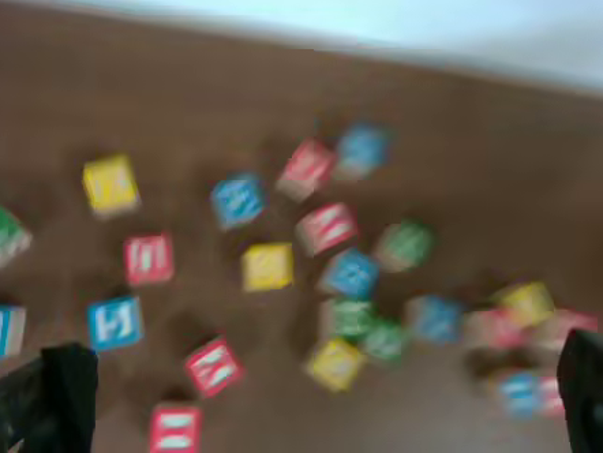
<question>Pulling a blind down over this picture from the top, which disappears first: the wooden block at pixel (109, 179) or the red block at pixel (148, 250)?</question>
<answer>The wooden block</answer>
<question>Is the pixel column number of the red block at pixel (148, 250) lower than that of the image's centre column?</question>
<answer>Yes</answer>
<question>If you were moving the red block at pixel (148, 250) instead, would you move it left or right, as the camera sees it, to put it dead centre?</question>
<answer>Right</answer>
